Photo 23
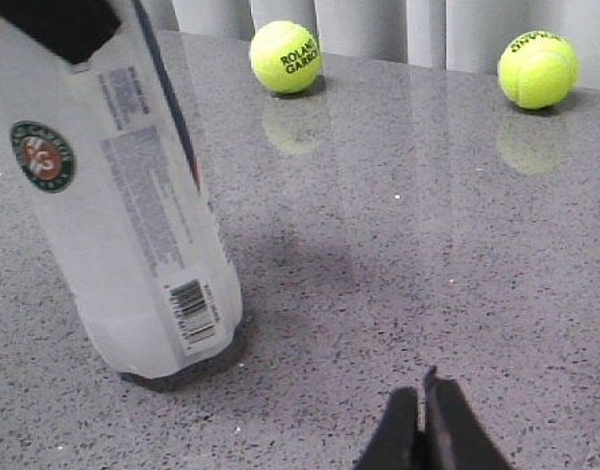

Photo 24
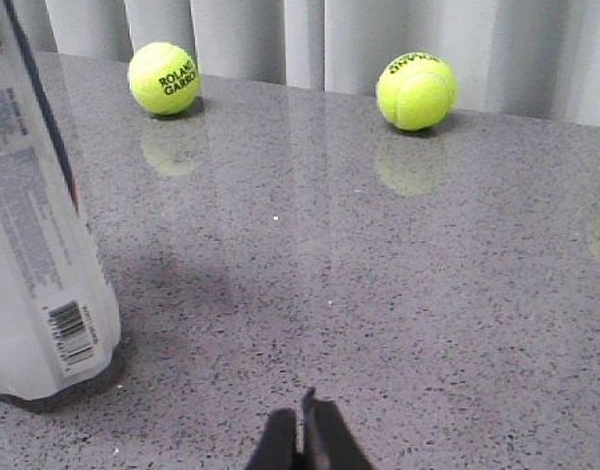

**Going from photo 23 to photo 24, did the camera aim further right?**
yes

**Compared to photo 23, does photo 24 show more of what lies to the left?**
no

